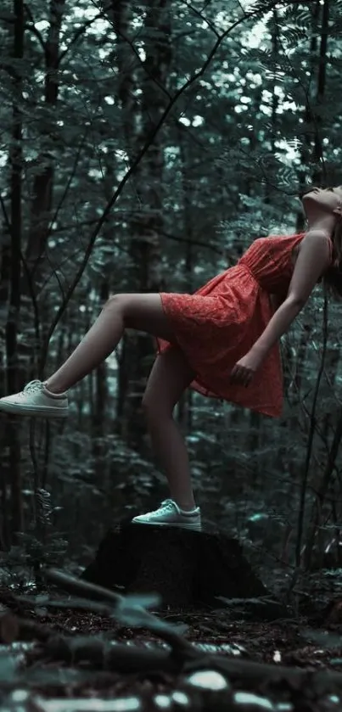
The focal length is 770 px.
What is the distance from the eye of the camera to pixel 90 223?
5953 mm

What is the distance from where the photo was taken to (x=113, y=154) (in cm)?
489

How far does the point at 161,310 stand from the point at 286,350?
2.03 metres

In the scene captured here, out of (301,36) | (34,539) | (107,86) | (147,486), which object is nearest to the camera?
(34,539)

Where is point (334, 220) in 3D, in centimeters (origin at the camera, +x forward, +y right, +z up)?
(362, 77, 64)

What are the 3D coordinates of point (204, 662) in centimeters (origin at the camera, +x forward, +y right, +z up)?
(159, 7, -63)

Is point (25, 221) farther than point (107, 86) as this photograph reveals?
Yes

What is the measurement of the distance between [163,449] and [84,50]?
8.36ft

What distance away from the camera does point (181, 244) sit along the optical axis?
10.2 meters

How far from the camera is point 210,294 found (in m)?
3.67

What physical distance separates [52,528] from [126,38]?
264cm

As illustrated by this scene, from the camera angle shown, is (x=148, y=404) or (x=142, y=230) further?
(x=142, y=230)

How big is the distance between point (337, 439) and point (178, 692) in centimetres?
300

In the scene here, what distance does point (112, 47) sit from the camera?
475 centimetres

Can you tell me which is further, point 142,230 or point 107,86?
point 142,230

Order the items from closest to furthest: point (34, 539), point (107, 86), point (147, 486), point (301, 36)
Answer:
point (34, 539), point (301, 36), point (107, 86), point (147, 486)

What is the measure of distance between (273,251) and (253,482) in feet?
15.7

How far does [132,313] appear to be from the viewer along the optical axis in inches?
139

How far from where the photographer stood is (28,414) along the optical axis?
3.34 m

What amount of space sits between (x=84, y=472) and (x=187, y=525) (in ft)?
15.3

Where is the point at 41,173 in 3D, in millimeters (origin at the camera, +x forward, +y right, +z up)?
(4582, -774, 1088)

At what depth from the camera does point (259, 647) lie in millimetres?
2453

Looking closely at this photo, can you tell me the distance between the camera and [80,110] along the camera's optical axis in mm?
4758
